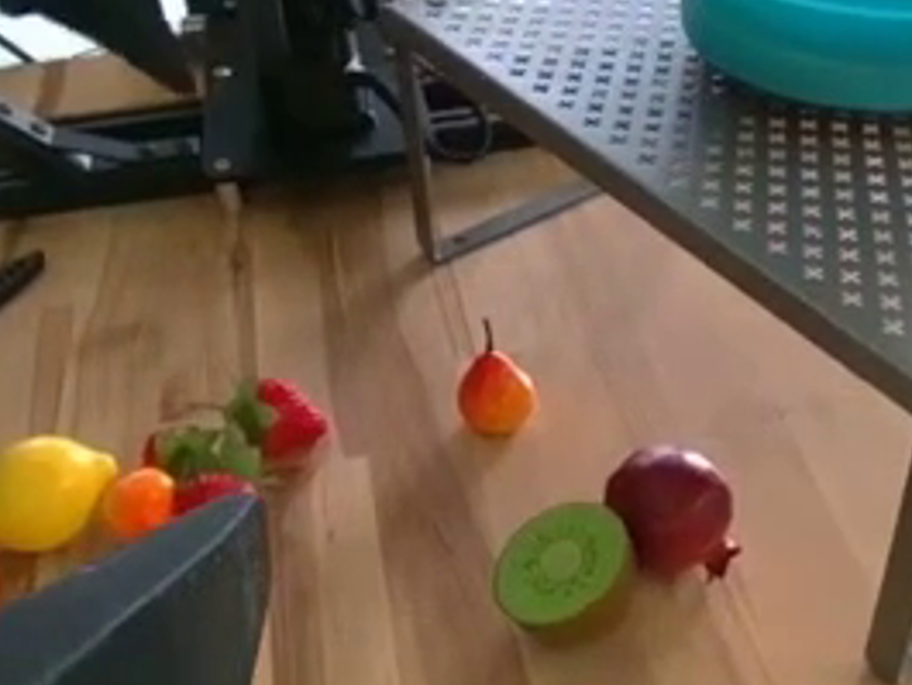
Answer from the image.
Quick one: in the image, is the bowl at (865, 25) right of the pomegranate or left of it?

right

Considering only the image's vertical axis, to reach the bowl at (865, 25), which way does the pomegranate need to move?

up

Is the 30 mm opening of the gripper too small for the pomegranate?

yes

